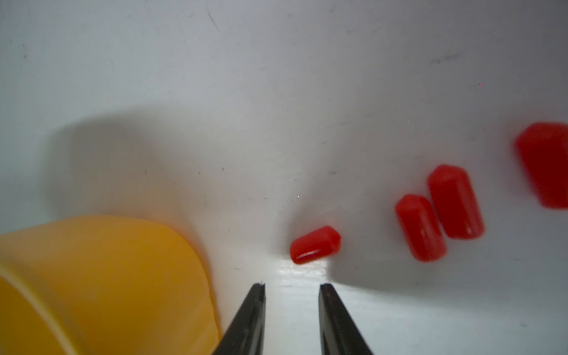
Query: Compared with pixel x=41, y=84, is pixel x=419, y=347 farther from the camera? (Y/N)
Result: N
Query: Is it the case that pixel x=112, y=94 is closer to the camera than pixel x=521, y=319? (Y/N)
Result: N
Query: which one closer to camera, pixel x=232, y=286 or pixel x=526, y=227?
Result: Pixel x=526, y=227
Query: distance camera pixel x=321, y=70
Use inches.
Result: 3.2 inches
